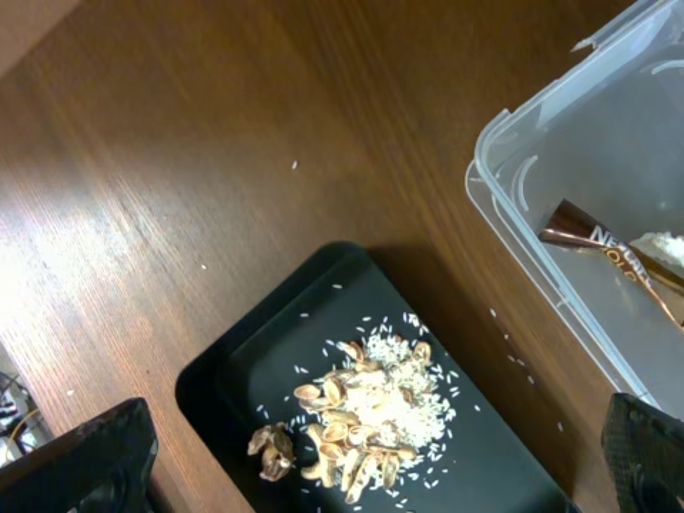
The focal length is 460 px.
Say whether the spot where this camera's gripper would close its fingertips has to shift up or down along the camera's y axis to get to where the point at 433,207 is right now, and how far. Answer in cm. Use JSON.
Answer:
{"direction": "up", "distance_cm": 7.0}

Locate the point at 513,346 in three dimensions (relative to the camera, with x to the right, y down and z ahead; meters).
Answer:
(0.123, 0.065, 0.322)

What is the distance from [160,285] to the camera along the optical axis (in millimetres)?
397

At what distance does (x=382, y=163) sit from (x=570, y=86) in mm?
137

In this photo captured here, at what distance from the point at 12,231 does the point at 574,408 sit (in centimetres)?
49.0

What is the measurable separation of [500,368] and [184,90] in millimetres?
329

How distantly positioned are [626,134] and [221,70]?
304 millimetres

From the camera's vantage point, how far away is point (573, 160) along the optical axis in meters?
0.30

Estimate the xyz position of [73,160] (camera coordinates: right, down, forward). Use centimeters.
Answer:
(-22.9, -8.2, 41.6)

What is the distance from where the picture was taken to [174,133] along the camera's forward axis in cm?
38.9

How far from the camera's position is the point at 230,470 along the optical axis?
0.34 meters

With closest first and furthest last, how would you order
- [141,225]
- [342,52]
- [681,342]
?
1. [681,342]
2. [342,52]
3. [141,225]

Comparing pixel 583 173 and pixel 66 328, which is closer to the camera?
pixel 583 173

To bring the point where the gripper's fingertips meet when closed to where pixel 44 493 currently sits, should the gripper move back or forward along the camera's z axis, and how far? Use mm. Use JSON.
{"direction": "back", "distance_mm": 25}

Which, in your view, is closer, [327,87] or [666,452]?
[666,452]

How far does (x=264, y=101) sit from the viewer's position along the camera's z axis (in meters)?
0.37

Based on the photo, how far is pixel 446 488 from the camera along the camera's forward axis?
1.101 ft

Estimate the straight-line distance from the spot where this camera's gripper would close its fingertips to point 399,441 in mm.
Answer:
268

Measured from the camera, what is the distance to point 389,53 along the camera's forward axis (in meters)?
0.34

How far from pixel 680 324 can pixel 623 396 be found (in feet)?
0.75

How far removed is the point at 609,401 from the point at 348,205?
23.3 cm

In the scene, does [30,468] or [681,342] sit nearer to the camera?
[30,468]

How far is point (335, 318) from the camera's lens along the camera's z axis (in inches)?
13.84

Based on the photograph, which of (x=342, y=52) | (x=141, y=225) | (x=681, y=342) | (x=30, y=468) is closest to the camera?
(x=30, y=468)

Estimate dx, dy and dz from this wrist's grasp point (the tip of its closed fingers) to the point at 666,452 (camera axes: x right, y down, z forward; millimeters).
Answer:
(46, -2, -24)

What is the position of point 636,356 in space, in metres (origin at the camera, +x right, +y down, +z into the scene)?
(0.201, 0.069, 0.297)

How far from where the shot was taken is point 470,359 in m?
0.33
